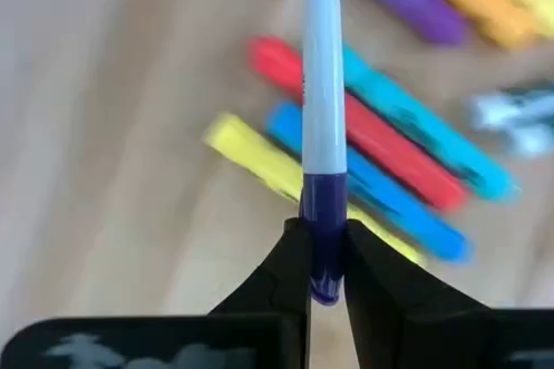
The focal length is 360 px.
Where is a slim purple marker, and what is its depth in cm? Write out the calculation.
Location: (323, 202)
Edge pixels: (302, 142), (346, 142)
Apparent size = 346 - 302 = 44 px
Real size ≈ 1.2 cm
Distance from the camera = focal length × real size / apparent size = 360 × 1.2 / 44 = 9.8 cm
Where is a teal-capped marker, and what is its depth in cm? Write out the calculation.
Location: (378, 90)
Edge pixels: (413, 141), (434, 114)
Apparent size = √((434 - 413)² + (141 - 114)²) = 34 px
Real size ≈ 1.6 cm
Distance from the camera = focal length × real size / apparent size = 360 × 1.6 / 34 = 16.9 cm
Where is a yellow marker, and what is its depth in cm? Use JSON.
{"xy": [234, 139], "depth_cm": 16.3}
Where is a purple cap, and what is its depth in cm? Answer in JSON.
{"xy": [437, 20], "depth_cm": 17.4}
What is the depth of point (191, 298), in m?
0.179
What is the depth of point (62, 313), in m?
0.171
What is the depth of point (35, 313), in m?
0.170
